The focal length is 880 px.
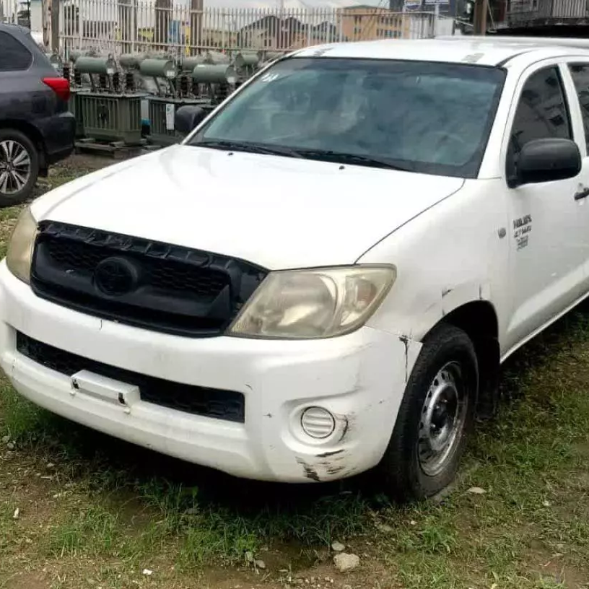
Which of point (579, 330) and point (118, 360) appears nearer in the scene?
point (118, 360)

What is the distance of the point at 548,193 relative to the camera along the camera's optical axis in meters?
4.01

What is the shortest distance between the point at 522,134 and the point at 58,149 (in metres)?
5.95

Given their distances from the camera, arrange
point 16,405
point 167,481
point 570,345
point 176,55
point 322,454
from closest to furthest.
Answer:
point 322,454 < point 167,481 < point 16,405 < point 570,345 < point 176,55

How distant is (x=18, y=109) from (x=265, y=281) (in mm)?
6164

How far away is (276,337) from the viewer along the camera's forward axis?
2.83 meters

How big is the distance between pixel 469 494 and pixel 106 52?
1520cm

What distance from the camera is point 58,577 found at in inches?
115

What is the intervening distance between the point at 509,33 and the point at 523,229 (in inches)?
1480

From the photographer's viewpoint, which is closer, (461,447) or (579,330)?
(461,447)

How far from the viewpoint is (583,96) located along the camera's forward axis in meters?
4.65

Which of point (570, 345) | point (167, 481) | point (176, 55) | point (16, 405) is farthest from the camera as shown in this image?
point (176, 55)

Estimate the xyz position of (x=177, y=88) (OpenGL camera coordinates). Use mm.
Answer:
(-1532, 2690, -11415)

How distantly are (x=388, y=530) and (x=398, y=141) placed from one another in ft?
5.37

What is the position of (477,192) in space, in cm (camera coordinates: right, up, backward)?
(72, 40, -345)

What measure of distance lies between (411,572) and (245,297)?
1087mm

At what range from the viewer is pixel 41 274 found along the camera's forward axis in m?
3.32

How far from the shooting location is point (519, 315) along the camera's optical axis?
3865mm

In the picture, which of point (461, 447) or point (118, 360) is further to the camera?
point (461, 447)

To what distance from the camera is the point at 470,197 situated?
3.41 meters

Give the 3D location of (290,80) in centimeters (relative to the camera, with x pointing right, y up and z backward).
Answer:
(-2, 109, -444)

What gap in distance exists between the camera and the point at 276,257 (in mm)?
2879

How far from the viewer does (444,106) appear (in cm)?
393
